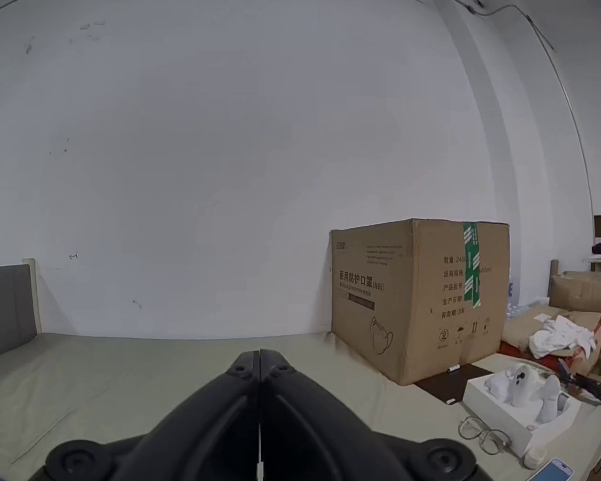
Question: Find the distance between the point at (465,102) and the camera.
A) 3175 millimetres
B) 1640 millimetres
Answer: B

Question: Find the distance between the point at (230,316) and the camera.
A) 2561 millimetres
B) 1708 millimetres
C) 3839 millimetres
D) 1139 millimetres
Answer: D

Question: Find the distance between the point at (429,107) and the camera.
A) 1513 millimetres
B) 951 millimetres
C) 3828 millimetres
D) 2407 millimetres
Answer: A

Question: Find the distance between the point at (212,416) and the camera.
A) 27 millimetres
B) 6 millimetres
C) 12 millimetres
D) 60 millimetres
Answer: D

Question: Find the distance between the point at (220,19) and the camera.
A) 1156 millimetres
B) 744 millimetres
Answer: A

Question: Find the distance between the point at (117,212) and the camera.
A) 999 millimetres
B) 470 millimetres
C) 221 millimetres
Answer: A

